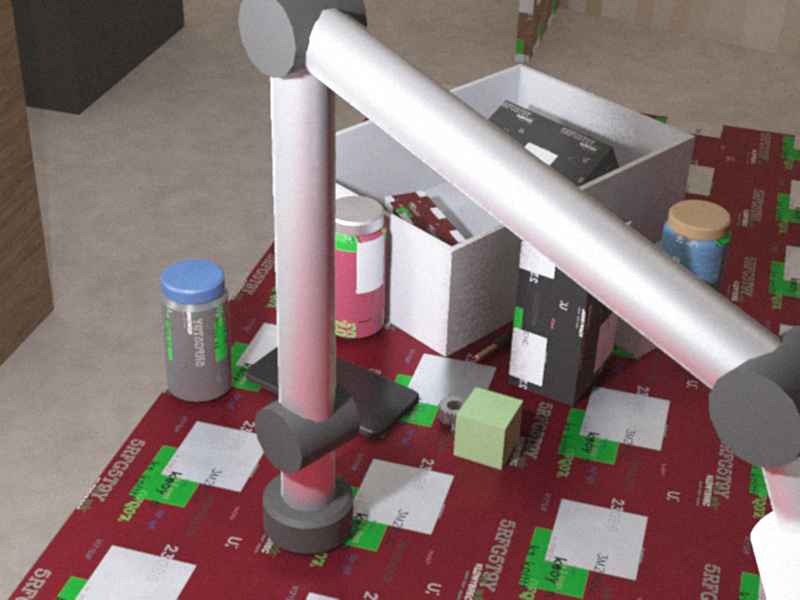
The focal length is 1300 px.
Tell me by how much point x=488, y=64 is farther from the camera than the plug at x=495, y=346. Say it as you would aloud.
Two hundred sixty-five centimetres.
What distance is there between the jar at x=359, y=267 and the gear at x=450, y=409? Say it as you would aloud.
Seventeen centimetres.
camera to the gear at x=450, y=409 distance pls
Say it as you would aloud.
One hundred eighteen centimetres.
